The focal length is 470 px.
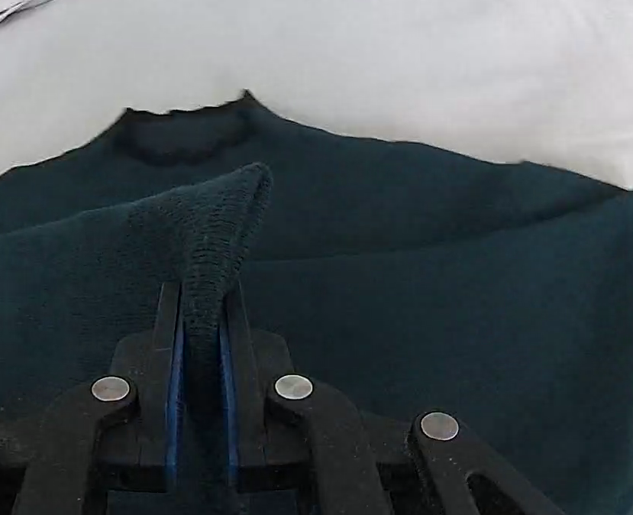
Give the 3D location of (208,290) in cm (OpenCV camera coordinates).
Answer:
(-2.6, 0.8, 11.4)

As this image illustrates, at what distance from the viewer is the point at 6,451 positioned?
0.062 m

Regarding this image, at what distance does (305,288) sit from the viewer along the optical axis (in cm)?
18.4

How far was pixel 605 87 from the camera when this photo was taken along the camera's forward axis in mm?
216

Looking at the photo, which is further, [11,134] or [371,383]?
[11,134]

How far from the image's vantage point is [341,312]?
0.177 m

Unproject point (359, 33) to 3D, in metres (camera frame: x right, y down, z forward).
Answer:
(0.031, -0.135, 0.270)

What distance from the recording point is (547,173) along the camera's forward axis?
0.190 m

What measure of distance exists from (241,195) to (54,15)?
408 mm

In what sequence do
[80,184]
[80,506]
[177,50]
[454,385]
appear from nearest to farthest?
1. [80,506]
2. [454,385]
3. [80,184]
4. [177,50]

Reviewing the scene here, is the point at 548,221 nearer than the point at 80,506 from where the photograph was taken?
No

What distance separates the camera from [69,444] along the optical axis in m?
0.063

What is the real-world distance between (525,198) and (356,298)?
0.083m

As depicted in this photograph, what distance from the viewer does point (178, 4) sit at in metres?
0.332

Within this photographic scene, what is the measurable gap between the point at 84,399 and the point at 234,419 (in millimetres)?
26

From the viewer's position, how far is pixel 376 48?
260mm

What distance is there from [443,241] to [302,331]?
0.065 meters

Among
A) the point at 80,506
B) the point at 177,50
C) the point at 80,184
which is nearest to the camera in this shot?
the point at 80,506

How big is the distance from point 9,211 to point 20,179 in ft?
0.081

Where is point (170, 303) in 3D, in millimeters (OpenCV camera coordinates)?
(-34, 11, 108)

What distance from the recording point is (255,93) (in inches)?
10.16
